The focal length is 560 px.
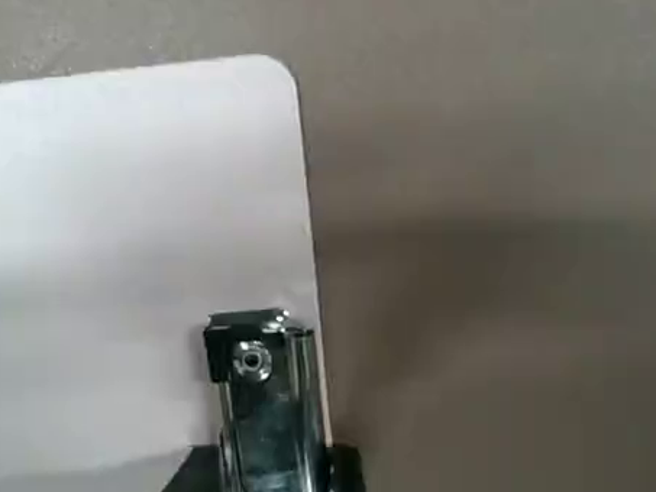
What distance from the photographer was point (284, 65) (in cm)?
13.6

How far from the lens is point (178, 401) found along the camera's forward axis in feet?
0.481

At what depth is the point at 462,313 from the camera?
0.147 meters

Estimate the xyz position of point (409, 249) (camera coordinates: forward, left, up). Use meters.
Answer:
(0.144, -0.020, -0.001)

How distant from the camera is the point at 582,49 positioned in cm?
13.8

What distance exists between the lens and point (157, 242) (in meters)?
0.140

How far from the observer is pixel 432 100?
138 millimetres

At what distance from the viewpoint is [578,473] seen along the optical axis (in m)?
0.155

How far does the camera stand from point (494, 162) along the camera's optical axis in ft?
0.463

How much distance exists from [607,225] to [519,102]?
0.127ft

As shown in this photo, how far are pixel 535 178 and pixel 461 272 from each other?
0.029m

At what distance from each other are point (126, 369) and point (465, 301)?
91mm

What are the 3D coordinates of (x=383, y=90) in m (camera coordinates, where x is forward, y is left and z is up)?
(0.137, -0.013, 0.037)

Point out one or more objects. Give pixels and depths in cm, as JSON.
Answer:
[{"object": "silver clip", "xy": [267, 443], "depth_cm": 14.0}]

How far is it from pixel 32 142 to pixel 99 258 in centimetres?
3.2
